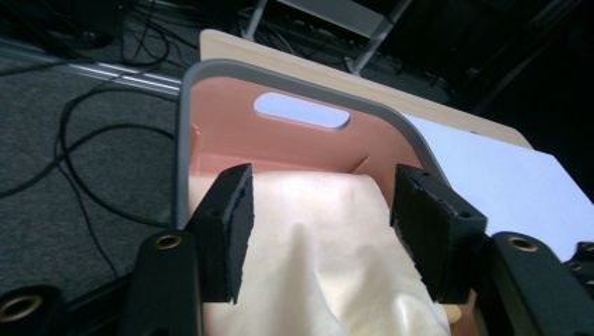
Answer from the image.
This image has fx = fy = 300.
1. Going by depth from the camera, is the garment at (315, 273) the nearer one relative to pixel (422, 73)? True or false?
true
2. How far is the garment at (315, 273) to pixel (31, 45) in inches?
52.8in
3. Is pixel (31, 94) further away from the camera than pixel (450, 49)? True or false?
false
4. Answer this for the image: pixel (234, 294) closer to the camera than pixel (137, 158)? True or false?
true
